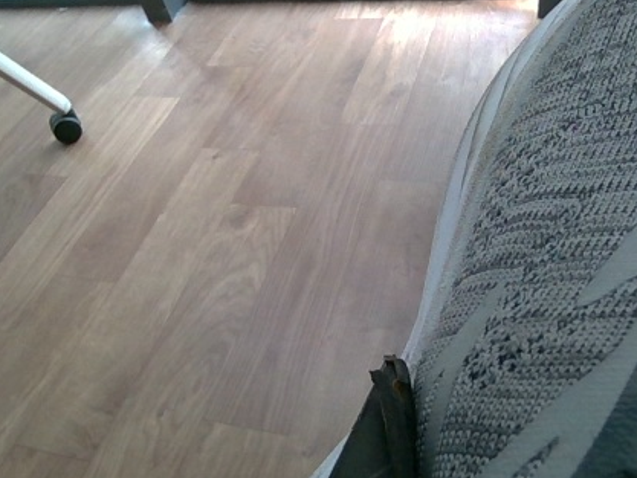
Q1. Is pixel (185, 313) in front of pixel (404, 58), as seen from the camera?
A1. yes

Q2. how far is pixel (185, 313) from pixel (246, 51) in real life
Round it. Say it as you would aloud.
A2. sixty-two centimetres

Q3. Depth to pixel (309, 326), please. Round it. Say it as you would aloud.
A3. seventy-four centimetres

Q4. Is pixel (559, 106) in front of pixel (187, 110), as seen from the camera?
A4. yes

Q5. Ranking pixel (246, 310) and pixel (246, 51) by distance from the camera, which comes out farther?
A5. pixel (246, 51)

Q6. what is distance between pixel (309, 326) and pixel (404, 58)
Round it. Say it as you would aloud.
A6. fifty-six centimetres

